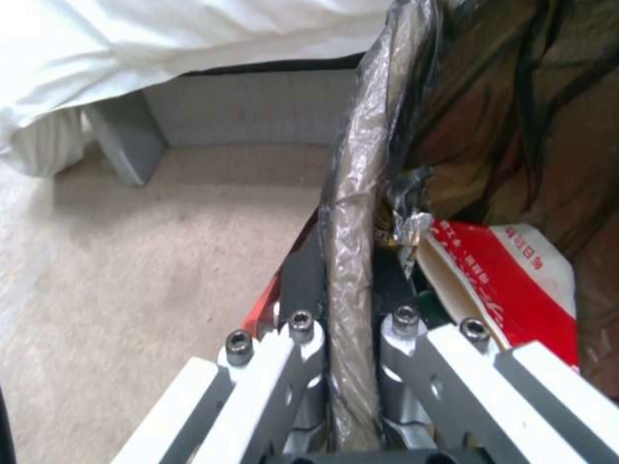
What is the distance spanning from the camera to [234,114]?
55.9cm

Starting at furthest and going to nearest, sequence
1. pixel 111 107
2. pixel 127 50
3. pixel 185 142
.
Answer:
pixel 185 142
pixel 111 107
pixel 127 50

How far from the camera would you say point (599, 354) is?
24.3 centimetres

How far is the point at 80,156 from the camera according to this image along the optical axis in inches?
24.31

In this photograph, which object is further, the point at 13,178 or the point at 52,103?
the point at 13,178

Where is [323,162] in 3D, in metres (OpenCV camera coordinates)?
(0.026, -0.094, 0.580)

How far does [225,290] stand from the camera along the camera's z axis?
472 mm

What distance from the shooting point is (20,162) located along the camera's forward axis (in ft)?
1.760

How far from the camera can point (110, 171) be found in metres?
0.619

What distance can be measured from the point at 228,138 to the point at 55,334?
0.360 metres

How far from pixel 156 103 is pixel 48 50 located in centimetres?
17.2

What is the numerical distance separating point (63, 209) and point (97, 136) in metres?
0.155

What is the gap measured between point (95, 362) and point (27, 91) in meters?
0.290

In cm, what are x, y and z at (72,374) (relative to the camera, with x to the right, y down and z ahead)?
(-32.5, 14.6, 42.6)

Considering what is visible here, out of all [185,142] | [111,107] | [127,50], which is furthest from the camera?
[185,142]

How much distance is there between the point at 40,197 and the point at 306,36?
1.925 ft

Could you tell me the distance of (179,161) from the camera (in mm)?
611

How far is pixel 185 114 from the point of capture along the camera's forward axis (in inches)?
22.41

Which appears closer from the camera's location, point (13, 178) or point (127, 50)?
point (127, 50)

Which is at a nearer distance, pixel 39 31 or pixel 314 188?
pixel 39 31

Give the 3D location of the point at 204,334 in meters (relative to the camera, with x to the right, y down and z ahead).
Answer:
(-0.148, 0.108, 0.442)

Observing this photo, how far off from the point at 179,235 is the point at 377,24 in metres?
0.387

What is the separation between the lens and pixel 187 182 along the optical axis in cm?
58.4
